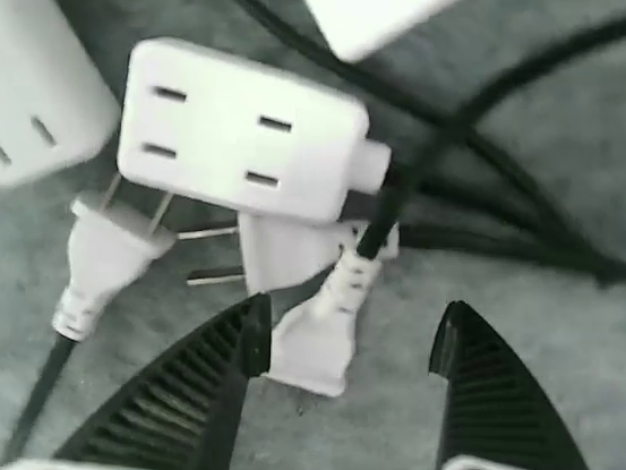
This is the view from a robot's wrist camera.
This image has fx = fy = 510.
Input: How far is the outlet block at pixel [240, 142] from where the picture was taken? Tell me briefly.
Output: Its depth is about 116 millimetres.
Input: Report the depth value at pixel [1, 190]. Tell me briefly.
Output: I'd estimate 136 millimetres.
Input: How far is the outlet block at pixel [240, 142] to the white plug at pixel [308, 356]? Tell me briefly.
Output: It comes to 62 millimetres.
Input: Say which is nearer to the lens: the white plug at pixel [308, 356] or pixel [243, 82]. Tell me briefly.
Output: pixel [243, 82]
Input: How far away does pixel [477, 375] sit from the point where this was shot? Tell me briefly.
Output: The camera is 102 millimetres from pixel [477, 375].
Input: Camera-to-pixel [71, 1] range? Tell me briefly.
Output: I'd estimate 120 millimetres.
